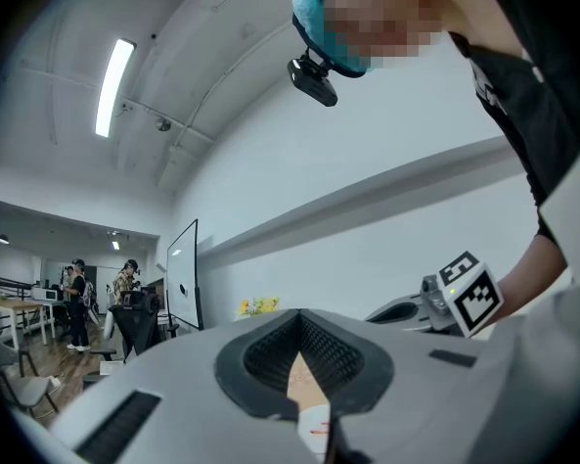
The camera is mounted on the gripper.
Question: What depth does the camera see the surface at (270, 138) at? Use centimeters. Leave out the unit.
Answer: 102.4

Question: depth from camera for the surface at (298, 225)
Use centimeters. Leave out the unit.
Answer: 92.4

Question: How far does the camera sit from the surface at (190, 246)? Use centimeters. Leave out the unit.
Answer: 115.6

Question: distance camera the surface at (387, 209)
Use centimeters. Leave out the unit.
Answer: 63.8

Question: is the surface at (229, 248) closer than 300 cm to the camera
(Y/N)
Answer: Y

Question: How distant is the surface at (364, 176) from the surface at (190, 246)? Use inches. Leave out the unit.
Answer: 54.1

